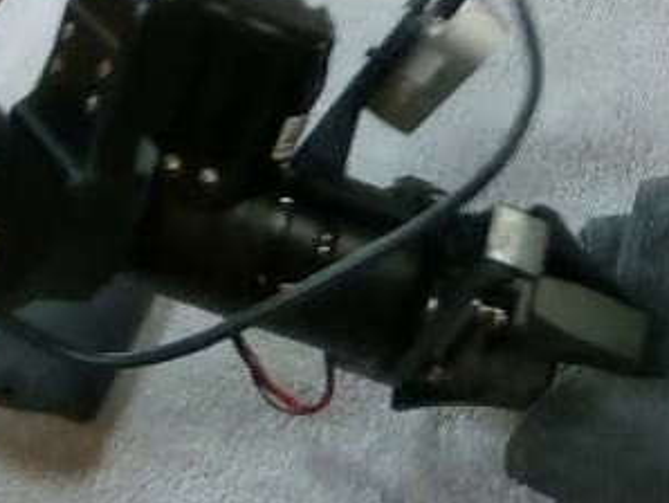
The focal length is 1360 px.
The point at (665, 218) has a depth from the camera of 53.6 centimeters.
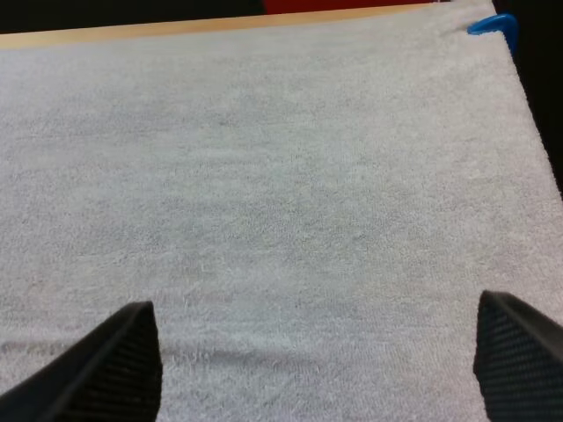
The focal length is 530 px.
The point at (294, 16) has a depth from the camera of 66.8 centimeters.
